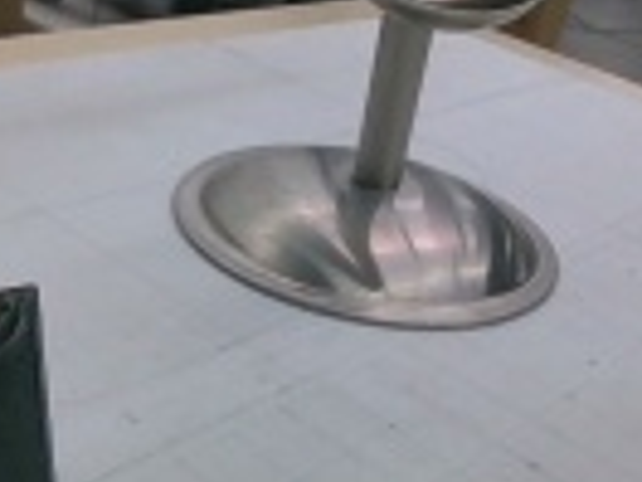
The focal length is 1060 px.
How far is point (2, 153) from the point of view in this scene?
1.367ft

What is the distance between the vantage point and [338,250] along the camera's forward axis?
0.375 m

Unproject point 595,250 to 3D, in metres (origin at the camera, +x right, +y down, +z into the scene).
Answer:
(0.112, 0.004, 0.430)

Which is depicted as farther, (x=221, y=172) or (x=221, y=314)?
(x=221, y=172)

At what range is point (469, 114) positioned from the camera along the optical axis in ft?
1.835

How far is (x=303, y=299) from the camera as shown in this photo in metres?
0.348

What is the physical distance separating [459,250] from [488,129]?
0.168 metres

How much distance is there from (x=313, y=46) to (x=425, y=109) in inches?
3.89

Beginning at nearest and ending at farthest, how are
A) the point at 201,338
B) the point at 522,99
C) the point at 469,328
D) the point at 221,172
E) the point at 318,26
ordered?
the point at 201,338
the point at 469,328
the point at 221,172
the point at 522,99
the point at 318,26

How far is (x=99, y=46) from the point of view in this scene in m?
0.557

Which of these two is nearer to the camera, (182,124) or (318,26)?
(182,124)

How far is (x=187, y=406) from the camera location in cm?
28.9

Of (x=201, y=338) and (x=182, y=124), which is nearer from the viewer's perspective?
(x=201, y=338)

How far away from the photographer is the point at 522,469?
11.36 inches

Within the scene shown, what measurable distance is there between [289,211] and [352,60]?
0.237 meters

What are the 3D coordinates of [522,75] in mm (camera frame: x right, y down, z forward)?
(123, -100, 648)

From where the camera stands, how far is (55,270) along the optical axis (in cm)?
34.3

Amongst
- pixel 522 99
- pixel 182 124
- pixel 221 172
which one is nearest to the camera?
pixel 221 172

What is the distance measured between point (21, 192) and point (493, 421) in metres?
0.193

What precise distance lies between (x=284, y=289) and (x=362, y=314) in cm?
2.7

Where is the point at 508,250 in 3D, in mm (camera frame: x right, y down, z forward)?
(71, 4, 401)

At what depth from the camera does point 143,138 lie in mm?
455

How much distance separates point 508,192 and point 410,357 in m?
0.161
